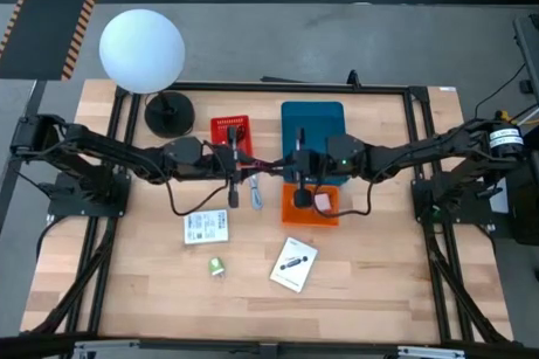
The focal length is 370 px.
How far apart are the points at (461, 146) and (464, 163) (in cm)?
15.5
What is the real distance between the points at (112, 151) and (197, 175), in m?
0.181
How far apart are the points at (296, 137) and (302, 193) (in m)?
0.130
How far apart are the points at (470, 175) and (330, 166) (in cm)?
30.0
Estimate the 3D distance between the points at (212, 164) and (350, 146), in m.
0.298
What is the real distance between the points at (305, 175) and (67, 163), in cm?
50.7
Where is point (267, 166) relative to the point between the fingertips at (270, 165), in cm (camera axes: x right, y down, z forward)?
-0.8, 0.2, -0.8
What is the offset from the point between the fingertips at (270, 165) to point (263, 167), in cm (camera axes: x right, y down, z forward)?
-1.6, 0.5, -1.1
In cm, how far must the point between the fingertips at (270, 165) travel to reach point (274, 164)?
2.1
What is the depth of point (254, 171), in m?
0.840
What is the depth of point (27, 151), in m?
0.678
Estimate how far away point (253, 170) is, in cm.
84.0
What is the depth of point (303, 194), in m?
0.830
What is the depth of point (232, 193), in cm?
80.3
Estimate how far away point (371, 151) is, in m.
0.828
